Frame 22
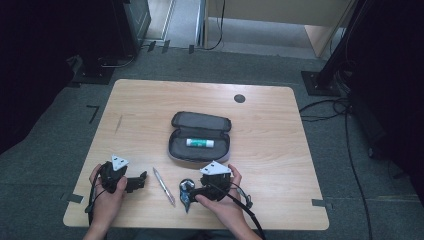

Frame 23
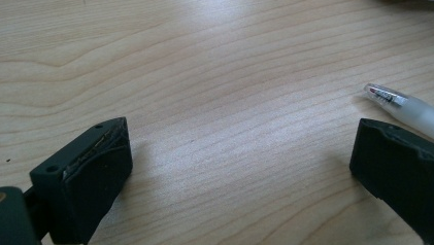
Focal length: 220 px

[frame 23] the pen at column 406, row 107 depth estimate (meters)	0.095
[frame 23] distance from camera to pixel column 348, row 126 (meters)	0.103
